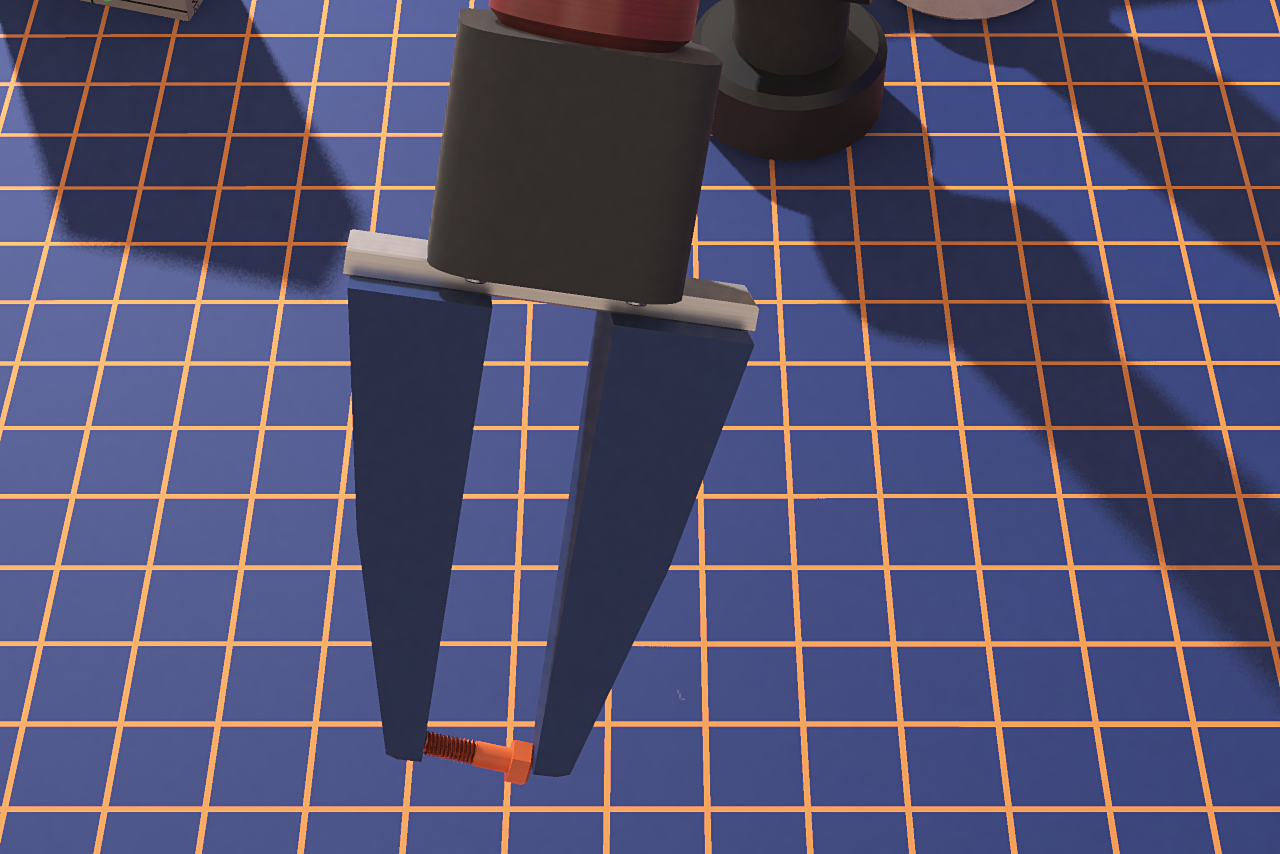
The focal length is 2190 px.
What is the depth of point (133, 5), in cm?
97.3
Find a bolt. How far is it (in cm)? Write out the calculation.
Pixel: (484, 755)
Endpoints: (425, 742), (531, 765)
Span in pixels = √((531 - 425)² + (765 - 742)²) = 108 px
True span ≈ 2.5 cm
Depth = focal length × true span / span in pixels = 2190 × 2.5 / 108 = 50.7 cm
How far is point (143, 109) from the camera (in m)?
0.934
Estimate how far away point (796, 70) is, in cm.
89.2
